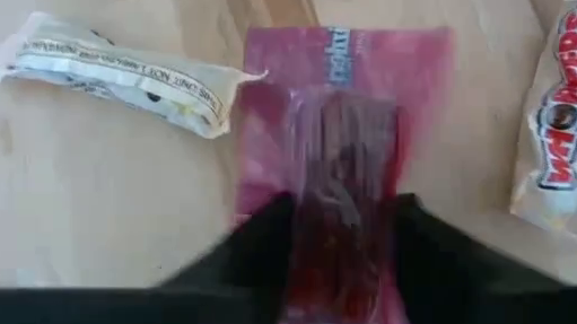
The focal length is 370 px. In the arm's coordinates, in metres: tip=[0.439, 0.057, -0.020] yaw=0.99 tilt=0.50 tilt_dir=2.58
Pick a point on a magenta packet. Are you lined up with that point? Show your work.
Magenta packet: pixel (334, 158)
Spot straight below the gripper: (339, 209)
Error right in the picture ~ -0.002 m
Error up in the picture ~ 0.013 m
Picture right, in the arm's axes = (cos(yaw), sin(yaw)) = (cos(0.99), sin(0.99)) = (0.549, 0.836)
Picture up, in the arm's axes = (-sin(yaw), cos(yaw)) = (-0.836, 0.549)
Move = error right * picture right + error up * picture up = -0.002 * (0.549, 0.836) + 0.013 * (-0.836, 0.549) = (-0.012, 0.005) m
Target = tip + move = (0.439, 0.057) + (-0.012, 0.005) = (0.427, 0.062) m
Length of the move = sqrt((-0.012)**2 + 0.005**2) = 0.013 m
Lined up (within 0.02 m)? 0.013 < 0.02, so yes
